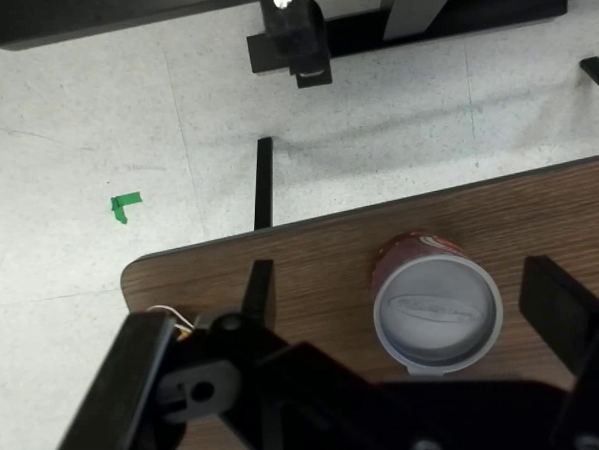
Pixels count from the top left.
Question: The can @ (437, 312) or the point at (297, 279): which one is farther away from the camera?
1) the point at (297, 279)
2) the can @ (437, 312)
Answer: 1) the point at (297, 279)

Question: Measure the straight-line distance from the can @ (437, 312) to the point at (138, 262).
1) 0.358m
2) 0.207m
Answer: 2) 0.207m

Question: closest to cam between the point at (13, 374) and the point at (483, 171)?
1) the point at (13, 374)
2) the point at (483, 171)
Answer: 2) the point at (483, 171)

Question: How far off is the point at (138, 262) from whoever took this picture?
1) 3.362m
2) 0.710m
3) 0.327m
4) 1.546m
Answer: 3) 0.327m

